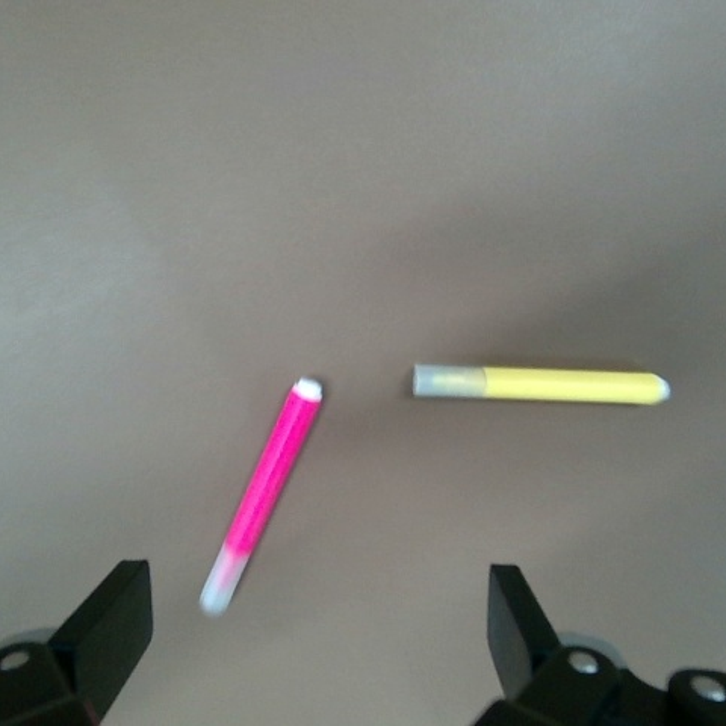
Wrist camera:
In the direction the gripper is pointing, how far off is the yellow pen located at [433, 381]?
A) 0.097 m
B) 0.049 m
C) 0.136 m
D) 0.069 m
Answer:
C
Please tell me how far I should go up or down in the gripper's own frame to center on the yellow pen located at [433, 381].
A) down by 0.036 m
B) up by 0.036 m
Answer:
B
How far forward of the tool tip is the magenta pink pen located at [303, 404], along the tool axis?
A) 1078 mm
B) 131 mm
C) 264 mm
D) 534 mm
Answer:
B
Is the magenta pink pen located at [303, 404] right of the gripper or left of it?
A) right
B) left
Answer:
B
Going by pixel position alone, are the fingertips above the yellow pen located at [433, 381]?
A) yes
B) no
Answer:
B
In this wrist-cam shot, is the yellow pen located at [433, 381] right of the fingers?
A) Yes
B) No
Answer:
A
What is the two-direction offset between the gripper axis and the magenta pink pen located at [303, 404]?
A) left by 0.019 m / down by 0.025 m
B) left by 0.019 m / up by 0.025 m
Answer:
B
